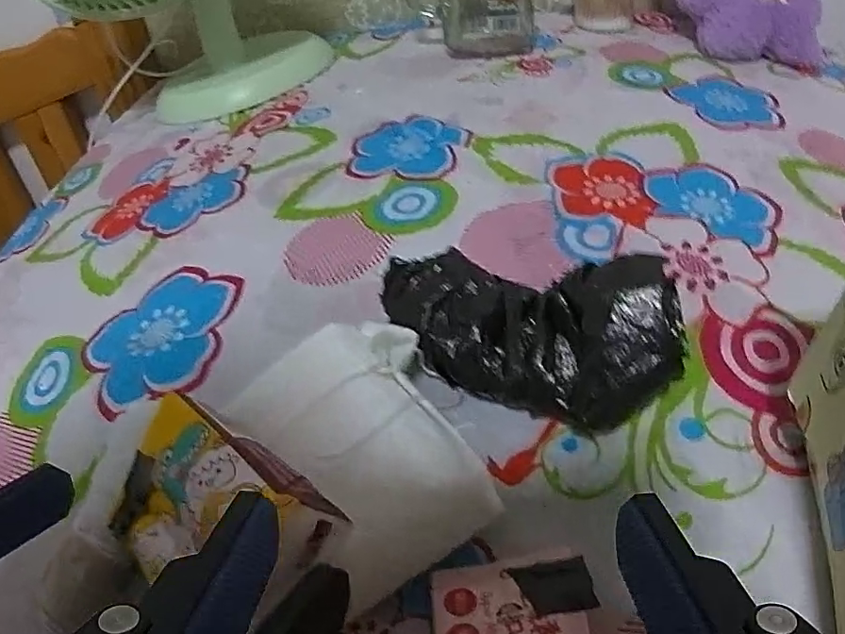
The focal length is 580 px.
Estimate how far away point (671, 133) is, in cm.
31.2
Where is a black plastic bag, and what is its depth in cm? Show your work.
Position in the image: (584, 350)
Endpoints: (419, 337), (682, 345)
Apparent span = sqrt((682 - 419)^2 + (345 - 337)^2) = 263 px
Physical span ≈ 8.4 cm
Distance = focal length * physical span / apparent span = 580 * 8.4 / 263 = 18.5 cm
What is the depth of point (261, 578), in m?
0.101
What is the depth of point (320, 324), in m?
0.235
